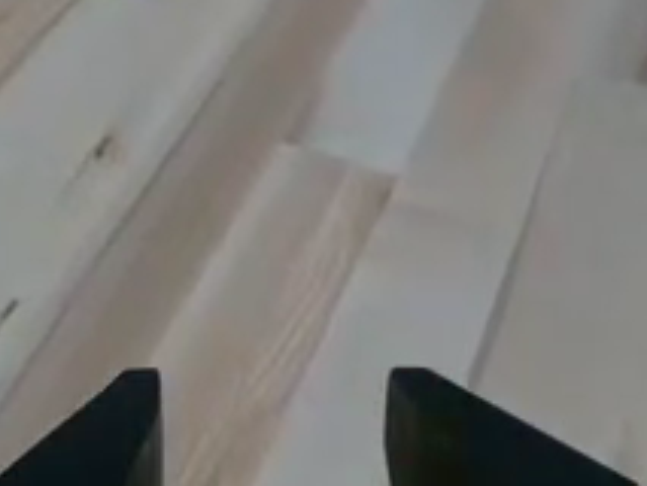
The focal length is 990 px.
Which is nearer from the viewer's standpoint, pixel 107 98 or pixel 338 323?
pixel 338 323

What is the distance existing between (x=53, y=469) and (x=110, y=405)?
1.6 cm

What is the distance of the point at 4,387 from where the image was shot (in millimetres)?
282

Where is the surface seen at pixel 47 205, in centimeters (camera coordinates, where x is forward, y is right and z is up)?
(32.9, -9.5, 1.3)

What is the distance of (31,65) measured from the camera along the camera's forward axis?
0.377 metres

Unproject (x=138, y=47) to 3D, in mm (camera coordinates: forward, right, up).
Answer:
(386, -74, 78)

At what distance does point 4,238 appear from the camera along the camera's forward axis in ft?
1.047

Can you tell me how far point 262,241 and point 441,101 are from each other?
0.094 meters

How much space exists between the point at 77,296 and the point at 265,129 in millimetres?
97

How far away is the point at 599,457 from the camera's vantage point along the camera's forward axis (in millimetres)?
280

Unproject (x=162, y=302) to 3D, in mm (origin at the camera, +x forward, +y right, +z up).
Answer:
(306, -51, -19)

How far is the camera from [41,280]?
0.308 meters

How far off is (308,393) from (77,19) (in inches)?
7.84

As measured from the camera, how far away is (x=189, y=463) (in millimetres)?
270

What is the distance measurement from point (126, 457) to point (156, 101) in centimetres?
29.7

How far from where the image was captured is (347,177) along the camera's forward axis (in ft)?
1.128

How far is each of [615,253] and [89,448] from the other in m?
0.270

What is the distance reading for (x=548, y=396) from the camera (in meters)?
0.291

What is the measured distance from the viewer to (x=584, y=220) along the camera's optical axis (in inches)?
13.22
